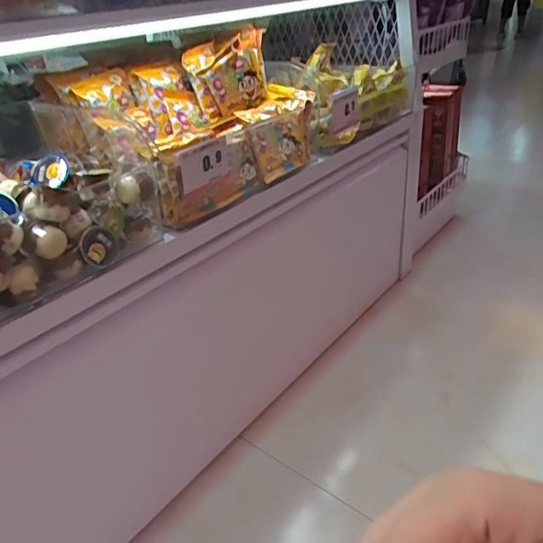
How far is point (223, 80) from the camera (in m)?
0.715
